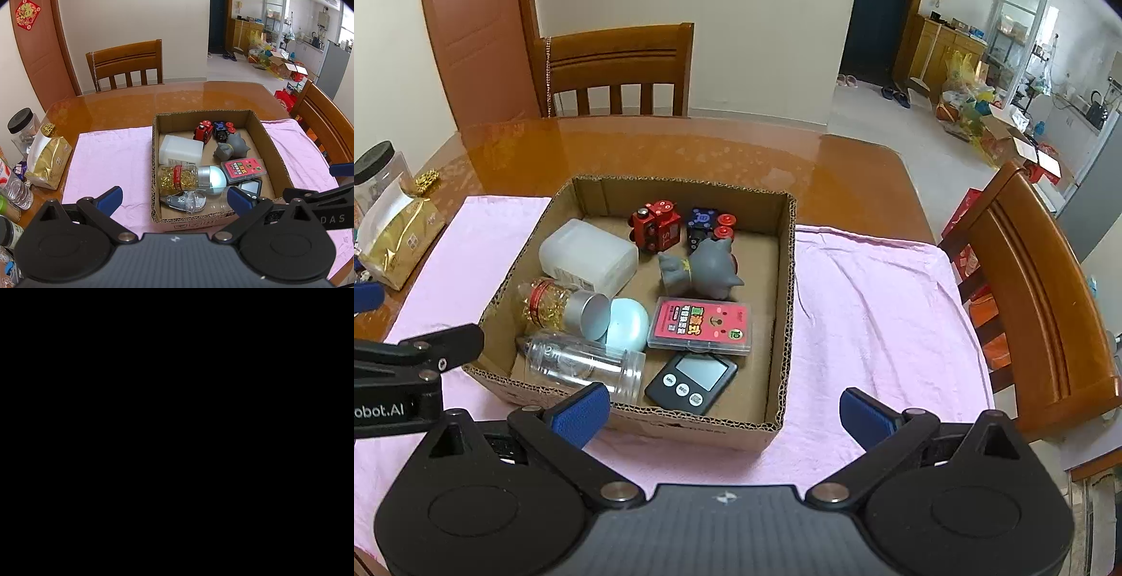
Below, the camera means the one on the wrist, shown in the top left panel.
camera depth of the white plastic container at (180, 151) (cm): 31.6
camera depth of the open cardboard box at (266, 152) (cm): 33.2
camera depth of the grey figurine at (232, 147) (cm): 33.4
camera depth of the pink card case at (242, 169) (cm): 31.1
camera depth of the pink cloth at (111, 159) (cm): 37.6
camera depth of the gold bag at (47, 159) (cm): 30.8
